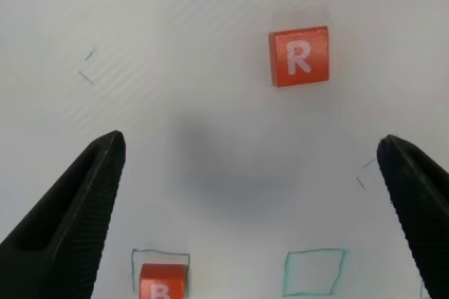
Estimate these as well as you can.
Width of the block seen at (299, 47) please. Use a full sentence.

The block seen at (299, 47) has a width of 1.2 inches.

Is the green drawn square seen at (287, 294) nearer the camera than the block seen at (299, 47), or is it the reverse? Use a full sentence.

From the camera's viewpoint, the closer of the green drawn square seen at (287, 294) and the block seen at (299, 47) is the block.

